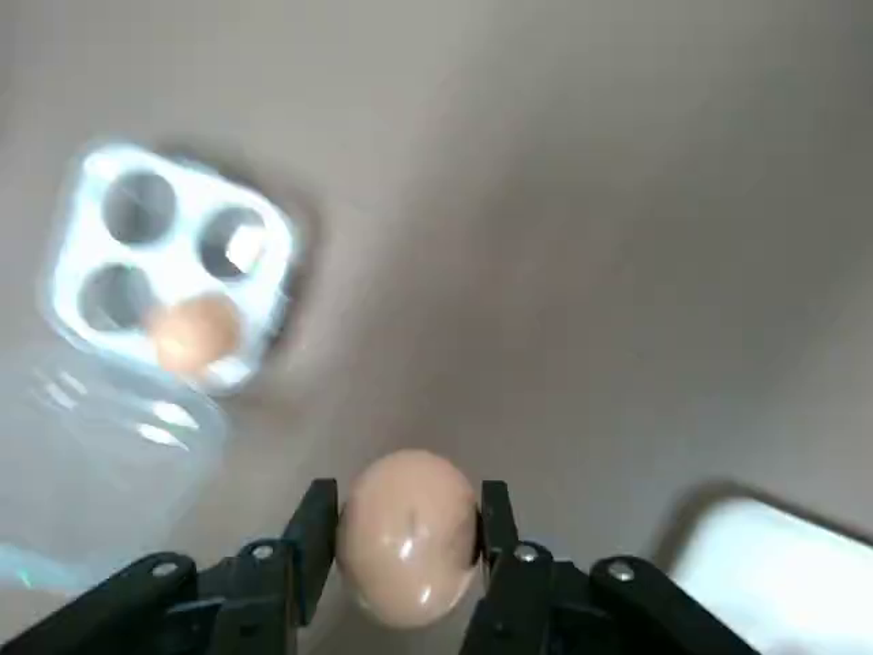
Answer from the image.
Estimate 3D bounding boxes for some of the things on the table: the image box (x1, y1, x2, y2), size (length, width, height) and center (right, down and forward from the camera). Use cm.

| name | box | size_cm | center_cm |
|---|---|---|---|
| clear plastic egg carton | [45, 143, 300, 394] | [13.1, 11.1, 3.5] | [-14.3, -3.3, 27.5] |

